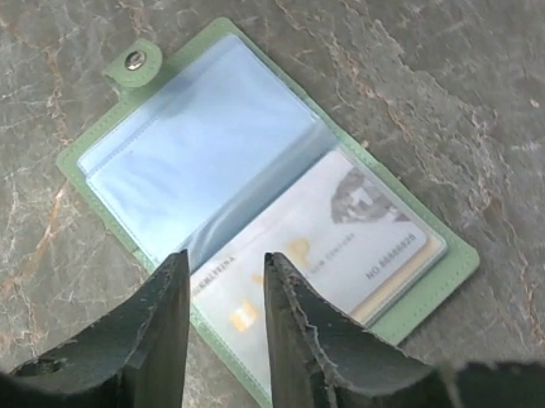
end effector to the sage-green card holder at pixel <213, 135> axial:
0.09 meters
